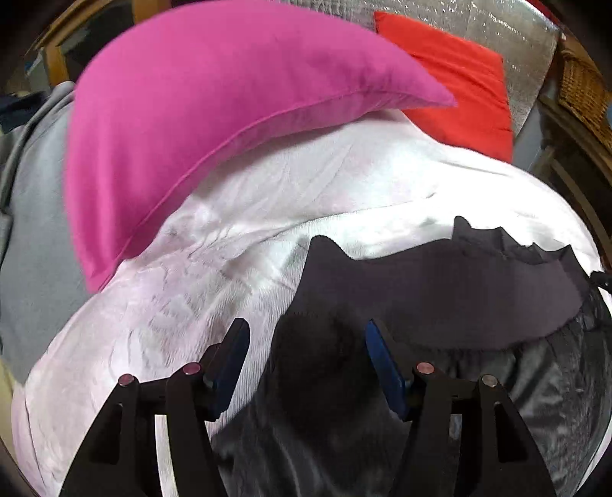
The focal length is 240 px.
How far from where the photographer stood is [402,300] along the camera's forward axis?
0.147 m

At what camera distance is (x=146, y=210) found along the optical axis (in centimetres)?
9.8

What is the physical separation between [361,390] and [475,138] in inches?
20.46

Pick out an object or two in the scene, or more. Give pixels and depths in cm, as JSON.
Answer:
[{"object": "dark jacket", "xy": [440, 291], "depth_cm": 14.5}, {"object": "pink pillow", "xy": [214, 99], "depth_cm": 8.7}]

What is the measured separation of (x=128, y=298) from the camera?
7.08 inches

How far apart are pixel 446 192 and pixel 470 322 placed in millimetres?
198

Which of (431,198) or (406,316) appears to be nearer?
(406,316)

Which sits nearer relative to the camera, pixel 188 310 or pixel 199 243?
pixel 188 310

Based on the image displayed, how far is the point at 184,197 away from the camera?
113mm

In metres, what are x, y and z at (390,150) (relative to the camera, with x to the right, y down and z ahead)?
(0.090, -0.118, 0.216)

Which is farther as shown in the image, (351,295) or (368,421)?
(351,295)

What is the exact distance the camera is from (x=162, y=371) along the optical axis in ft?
0.462

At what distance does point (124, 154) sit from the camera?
78 mm

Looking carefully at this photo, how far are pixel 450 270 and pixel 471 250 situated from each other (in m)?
0.036

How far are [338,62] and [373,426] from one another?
211 millimetres

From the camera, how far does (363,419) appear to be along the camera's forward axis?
0.329 feet

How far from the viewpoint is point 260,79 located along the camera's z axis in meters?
0.092

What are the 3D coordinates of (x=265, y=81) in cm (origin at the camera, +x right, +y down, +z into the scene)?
(-2.1, -9.4, 9.4)
